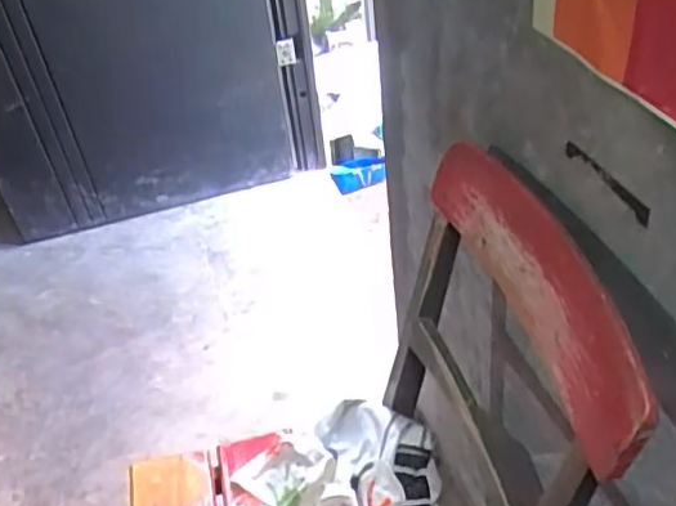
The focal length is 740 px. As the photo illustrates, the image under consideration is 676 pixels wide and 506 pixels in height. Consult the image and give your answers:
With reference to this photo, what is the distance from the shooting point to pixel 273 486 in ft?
3.407

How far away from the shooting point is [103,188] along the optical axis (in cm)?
204.2

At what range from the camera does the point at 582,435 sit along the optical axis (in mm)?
631

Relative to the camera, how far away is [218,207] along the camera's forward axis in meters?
2.036

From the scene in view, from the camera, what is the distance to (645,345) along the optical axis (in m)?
0.696

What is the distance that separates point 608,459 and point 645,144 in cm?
25.7

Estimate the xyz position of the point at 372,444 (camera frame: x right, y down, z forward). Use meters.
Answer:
(0.049, 0.267, 1.035)

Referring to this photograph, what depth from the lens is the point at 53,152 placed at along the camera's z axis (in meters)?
2.006

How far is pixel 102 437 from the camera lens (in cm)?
164.4

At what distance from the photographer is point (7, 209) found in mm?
2072

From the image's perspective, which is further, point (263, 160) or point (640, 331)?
point (263, 160)

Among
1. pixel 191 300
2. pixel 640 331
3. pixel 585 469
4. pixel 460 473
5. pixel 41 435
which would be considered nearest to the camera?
pixel 585 469

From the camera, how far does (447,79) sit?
0.925m

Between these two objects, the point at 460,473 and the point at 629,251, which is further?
the point at 460,473

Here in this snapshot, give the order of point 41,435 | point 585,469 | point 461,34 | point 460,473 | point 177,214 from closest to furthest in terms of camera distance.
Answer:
point 585,469
point 461,34
point 460,473
point 41,435
point 177,214

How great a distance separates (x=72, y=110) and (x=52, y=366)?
0.682 metres

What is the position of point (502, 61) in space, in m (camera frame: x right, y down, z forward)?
(0.175, -0.203, 0.766)

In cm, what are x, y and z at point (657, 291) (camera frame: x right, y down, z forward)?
(28.1, 3.4, 63.8)

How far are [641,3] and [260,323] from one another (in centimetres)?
141.5

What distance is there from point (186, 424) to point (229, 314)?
11.80 inches

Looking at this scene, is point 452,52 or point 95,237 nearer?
point 452,52

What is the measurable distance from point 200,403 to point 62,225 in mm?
742

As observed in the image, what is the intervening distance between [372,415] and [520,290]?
396mm
